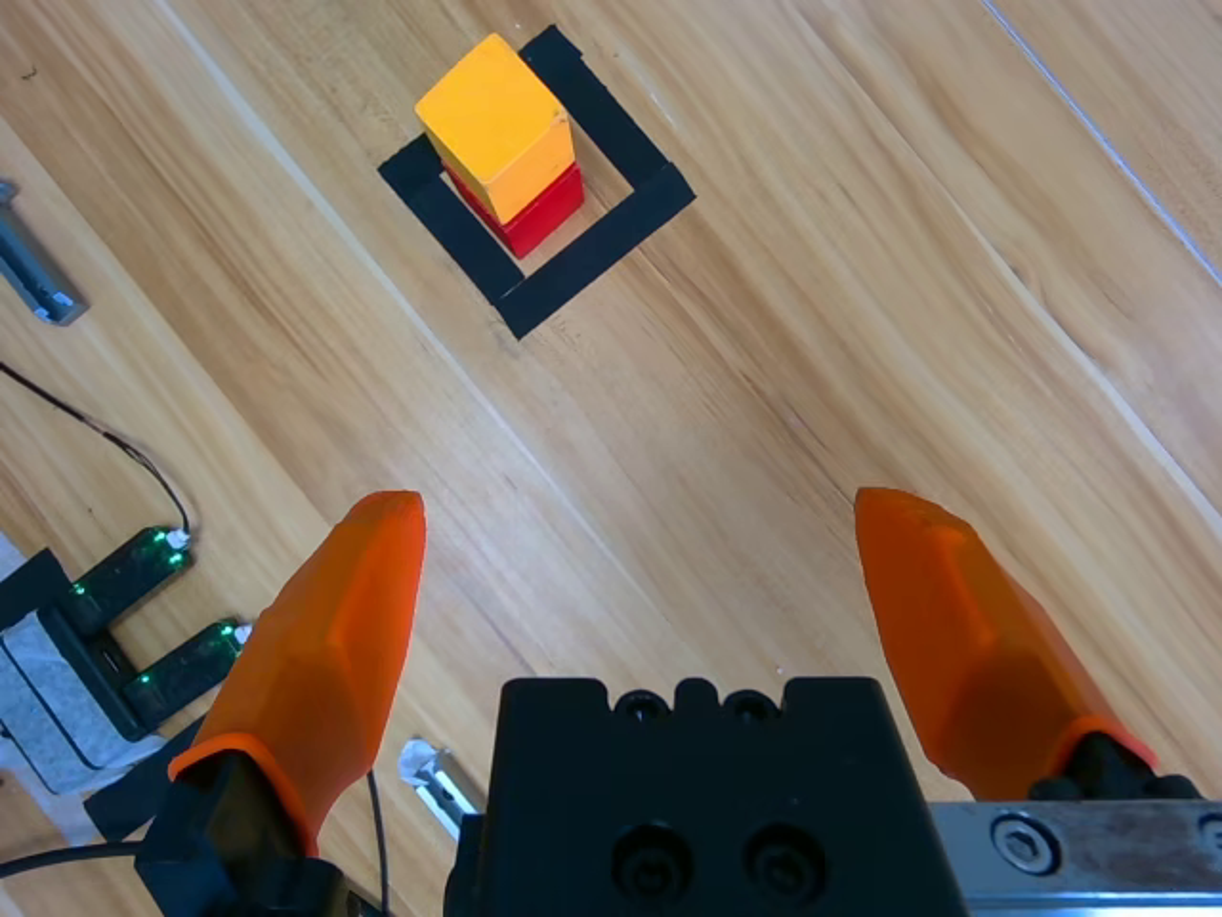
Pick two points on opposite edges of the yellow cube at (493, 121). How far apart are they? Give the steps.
True size: about 5.1 cm
Edge pixels: (449, 73), (549, 183)
Apparent size = sqrt((549 - 449)^2 + (183 - 73)^2) = 149 px
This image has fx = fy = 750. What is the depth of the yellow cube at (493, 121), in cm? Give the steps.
Depth = focal length * true size / apparent size = 750 * 5.1 / 149 = 25.7 cm
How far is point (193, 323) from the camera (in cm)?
33.9
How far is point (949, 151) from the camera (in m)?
0.330
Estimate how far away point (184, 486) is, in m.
0.339
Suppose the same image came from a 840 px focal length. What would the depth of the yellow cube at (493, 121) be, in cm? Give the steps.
Depth = focal length * true size / apparent size = 840 * 5.1 / 149 = 28.8 cm
